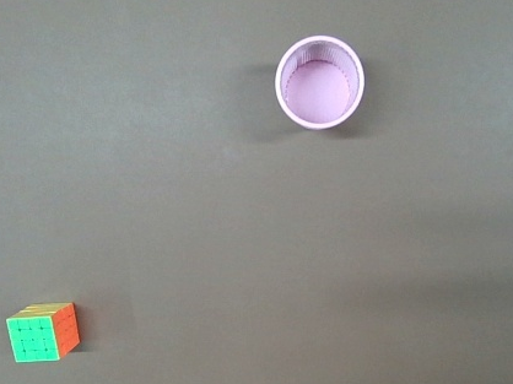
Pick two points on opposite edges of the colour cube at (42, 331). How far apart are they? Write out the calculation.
Physical span ≈ 7.4 cm
Edges: (39, 305), (47, 359)
Apparent span = √((47 - 39)² + (359 - 305)²) = 55 px
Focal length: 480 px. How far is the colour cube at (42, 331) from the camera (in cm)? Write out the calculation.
Depth = focal length × physical span / apparent span = 480 × 7.4 / 55 = 64.6 cm
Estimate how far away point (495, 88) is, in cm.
56.7
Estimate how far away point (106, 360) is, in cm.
66.7
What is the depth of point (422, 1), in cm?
54.9
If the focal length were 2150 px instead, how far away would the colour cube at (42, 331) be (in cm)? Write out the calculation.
Depth = focal length × physical span / apparent span = 2150 × 7.4 / 55 = 289.3 cm
